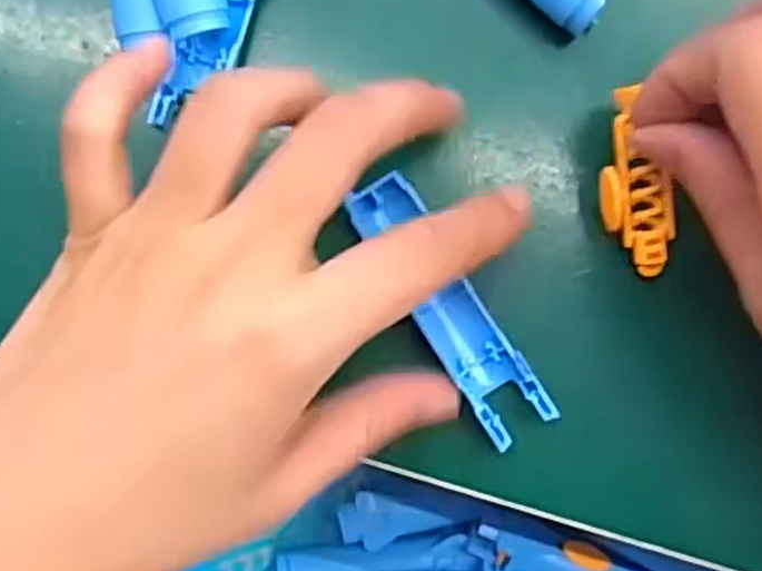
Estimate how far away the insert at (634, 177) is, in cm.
22.6
